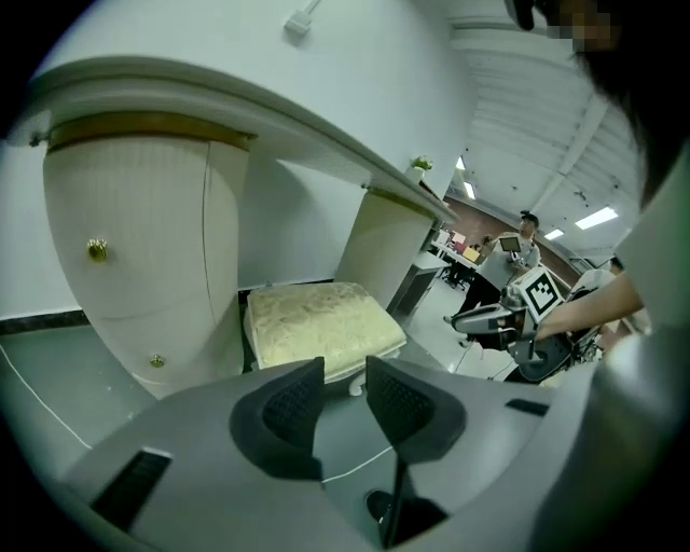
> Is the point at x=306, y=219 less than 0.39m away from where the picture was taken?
No
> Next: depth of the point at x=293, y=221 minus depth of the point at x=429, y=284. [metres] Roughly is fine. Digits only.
-0.8
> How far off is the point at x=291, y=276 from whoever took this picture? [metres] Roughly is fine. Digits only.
1.0
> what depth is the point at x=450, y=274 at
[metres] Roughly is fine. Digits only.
3.3
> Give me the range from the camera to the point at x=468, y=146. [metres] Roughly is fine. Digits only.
2.1
